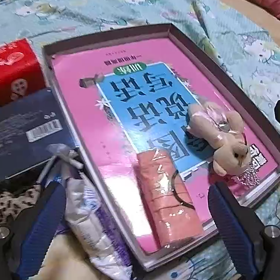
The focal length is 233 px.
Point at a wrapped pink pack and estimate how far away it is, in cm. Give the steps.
Position in the image: (167, 199)
Edge pixels: (144, 205), (186, 187)
Apparent span = sqrt((186 - 144)^2 + (205 - 187)^2) = 46 px
Actual span: about 4.3 cm
Distance from the camera = focal length * actual span / apparent span = 233 * 4.3 / 46 = 21.8 cm
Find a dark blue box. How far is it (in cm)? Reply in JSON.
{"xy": [27, 131], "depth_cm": 18.1}
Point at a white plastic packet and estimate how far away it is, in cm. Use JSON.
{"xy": [92, 222], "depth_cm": 14.7}
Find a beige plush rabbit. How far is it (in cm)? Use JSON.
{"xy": [220, 134], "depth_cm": 24.6}
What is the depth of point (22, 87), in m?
0.204
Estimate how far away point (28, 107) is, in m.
0.194
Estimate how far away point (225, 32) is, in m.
0.425
